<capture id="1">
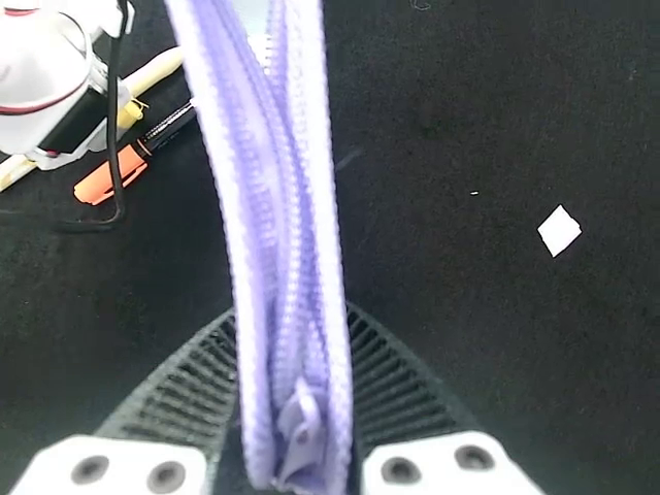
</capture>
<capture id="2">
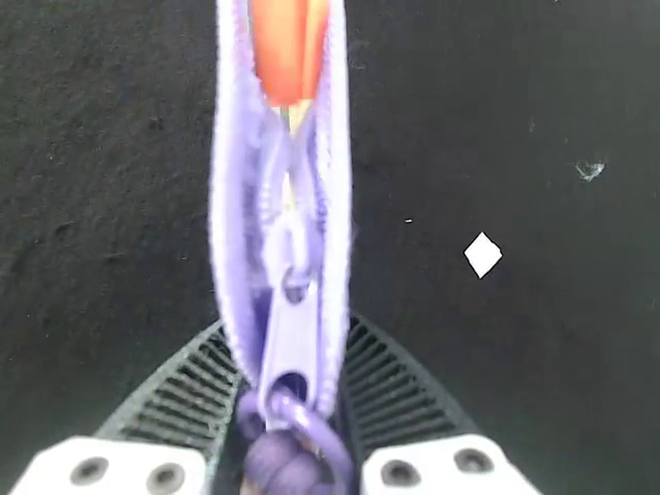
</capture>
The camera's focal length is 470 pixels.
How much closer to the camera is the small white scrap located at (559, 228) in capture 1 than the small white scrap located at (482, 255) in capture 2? 42 mm.
